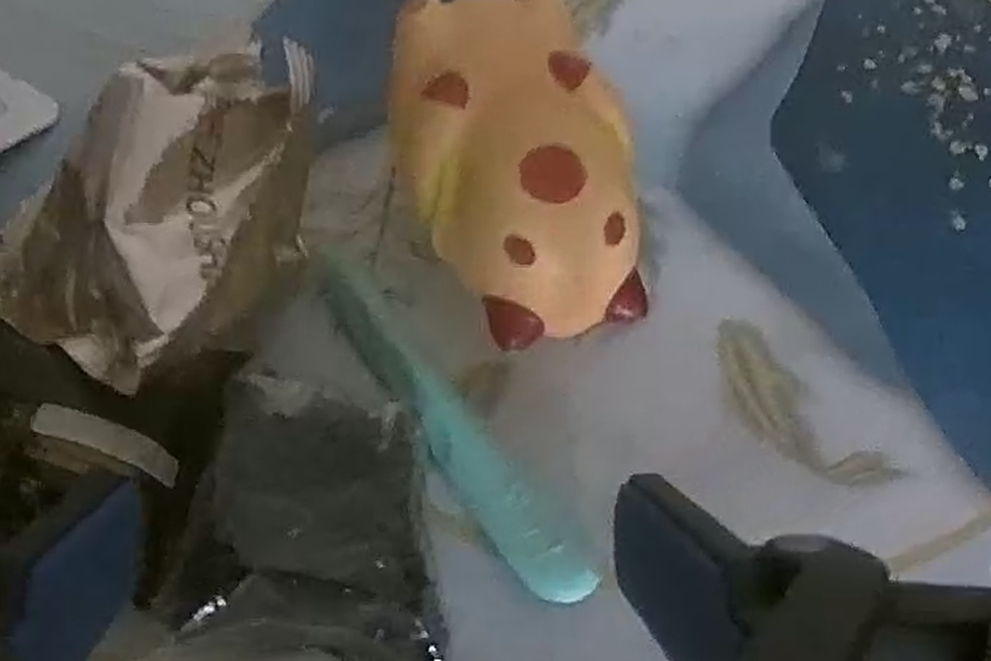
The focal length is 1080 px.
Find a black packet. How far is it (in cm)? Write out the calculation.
Position in the image: (301, 544)
Edge pixels: (300, 647), (364, 407)
Size in the image = sqrt((364 - 300)^2 + (647 - 407)^2) = 248 px
Actual size: about 4.3 cm
Depth = focal length * actual size / size in the image = 1080 * 4.3 / 248 = 18.7 cm
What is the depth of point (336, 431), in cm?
18.5
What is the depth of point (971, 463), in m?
0.20
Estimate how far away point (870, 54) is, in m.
0.28
